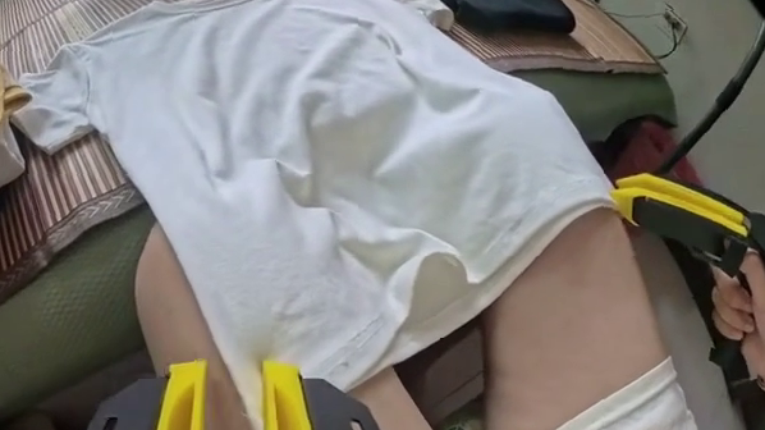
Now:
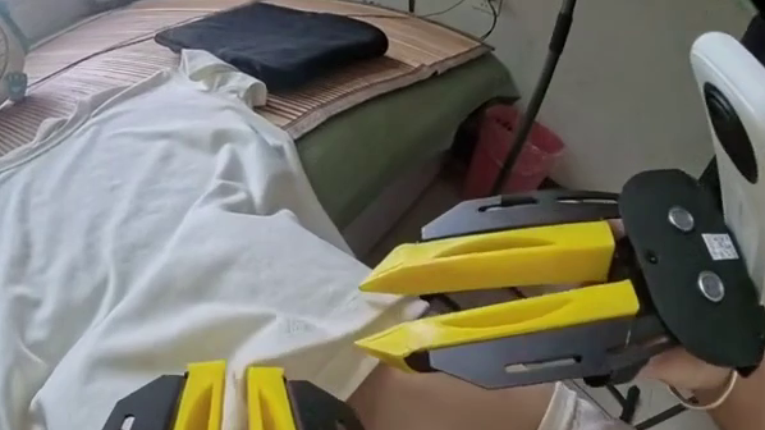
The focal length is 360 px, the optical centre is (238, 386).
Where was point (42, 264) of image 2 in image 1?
[231, 93]
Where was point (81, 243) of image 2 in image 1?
[271, 91]
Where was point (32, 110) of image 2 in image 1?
out of view
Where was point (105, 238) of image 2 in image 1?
[296, 93]
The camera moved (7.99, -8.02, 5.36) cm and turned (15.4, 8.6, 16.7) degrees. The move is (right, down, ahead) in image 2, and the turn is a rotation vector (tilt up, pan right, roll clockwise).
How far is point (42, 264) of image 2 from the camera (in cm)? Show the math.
Same point in image 1: (231, 93)
Lens distortion: too large to triangulate
Estimated depth ≈ 39.8 cm
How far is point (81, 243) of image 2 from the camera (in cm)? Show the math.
Same point in image 1: (271, 91)
Lens distortion: too large to triangulate
Estimated depth ≈ 40.4 cm
